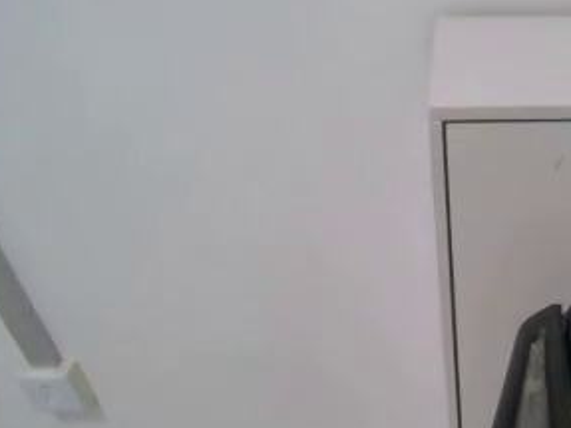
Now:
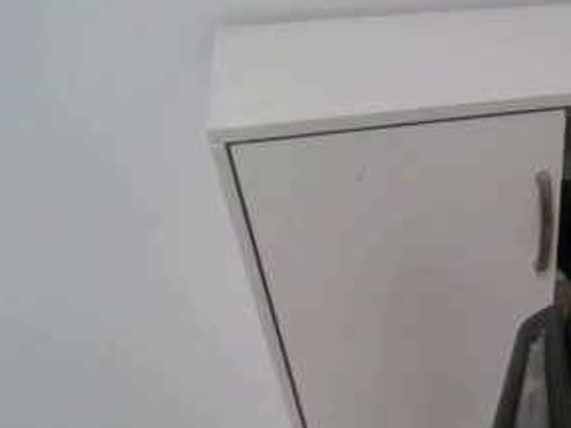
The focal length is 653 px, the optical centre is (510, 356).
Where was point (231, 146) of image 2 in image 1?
[447, 124]
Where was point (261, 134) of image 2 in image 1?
[477, 115]
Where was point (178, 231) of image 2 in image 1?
[370, 201]
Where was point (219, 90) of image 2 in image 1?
[441, 74]
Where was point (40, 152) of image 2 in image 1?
[270, 117]
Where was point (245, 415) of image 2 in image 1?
[397, 379]
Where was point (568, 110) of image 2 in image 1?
out of view
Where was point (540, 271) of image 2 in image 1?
out of view
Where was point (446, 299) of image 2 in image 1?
out of view
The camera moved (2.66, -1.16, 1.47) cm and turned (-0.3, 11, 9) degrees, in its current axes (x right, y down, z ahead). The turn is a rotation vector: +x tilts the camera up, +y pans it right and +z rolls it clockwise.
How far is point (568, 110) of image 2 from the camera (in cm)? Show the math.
In image 1: out of view, so can't triangulate
Depth ≈ 49.0 cm
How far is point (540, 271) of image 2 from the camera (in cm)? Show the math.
In image 1: out of view, so can't triangulate
Depth ≈ 56.1 cm
